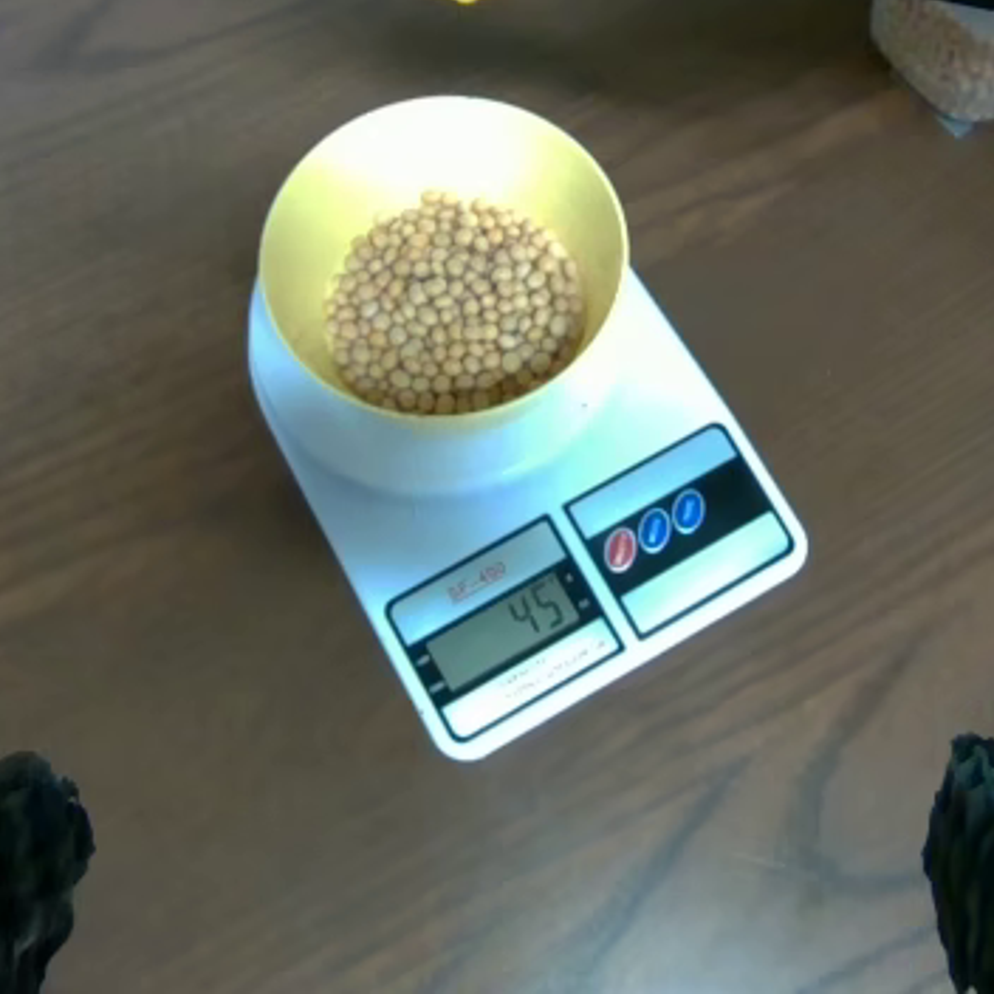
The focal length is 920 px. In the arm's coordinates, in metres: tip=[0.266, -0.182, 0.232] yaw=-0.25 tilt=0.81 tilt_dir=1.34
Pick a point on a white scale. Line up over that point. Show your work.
White scale: pixel (537, 580)
Spot straight below the gripper: (519, 817)
Gap right in the image ~ 0.006 m
Gap up in the image ~ 0.080 m
Image right, in the arm's axes = (cos(yaw), sin(yaw)) = (cos(-0.25), sin(-0.25)) = (0.969, -0.247)
Image up, in the arm's axes = (-sin(yaw), cos(yaw)) = (0.247, 0.969)
Move = gap right * image right + gap up * image up = 0.006 * (0.969, -0.247) + 0.080 * (0.247, 0.969) = (0.026, 0.076) m
Goal = tip + move = (0.266, -0.182) + (0.026, 0.076) = (0.292, -0.106) m
Length of the move = sqrt(0.026**2 + 0.076**2) = 0.080 m
Already lined up (within 0.02 m)? 0.080 >= 0.02, so no
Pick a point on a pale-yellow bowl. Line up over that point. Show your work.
Pale-yellow bowl: pixel (475, 148)
Spot straight below the gripper: (519, 817)
Gap right in the image ~ -0.015 m
Gap up in the image ~ 0.225 m
Image right, in the arm's axes = (cos(yaw), sin(yaw)) = (cos(-0.25), sin(-0.25)) = (0.969, -0.247)
Image up, in the arm's axes = (-sin(yaw), cos(yaw)) = (0.247, 0.969)
Move = gap right * image right + gap up * image up = -0.015 * (0.969, -0.247) + 0.225 * (0.247, 0.969) = (0.041, 0.222) m
Goal = tip + move = (0.266, -0.182) + (0.041, 0.222) = (0.307, 0.040) m
Length of the move = sqrt(0.041**2 + 0.222**2) = 0.226 m
Already lined up (within 0.02 m)? 0.226 >= 0.02, so no
